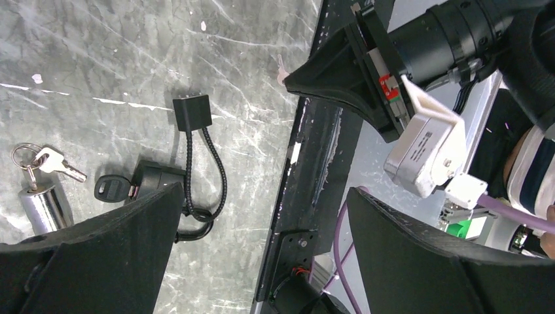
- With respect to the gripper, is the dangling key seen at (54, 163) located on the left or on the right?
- left
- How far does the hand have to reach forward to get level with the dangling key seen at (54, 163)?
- 6.3 centimeters
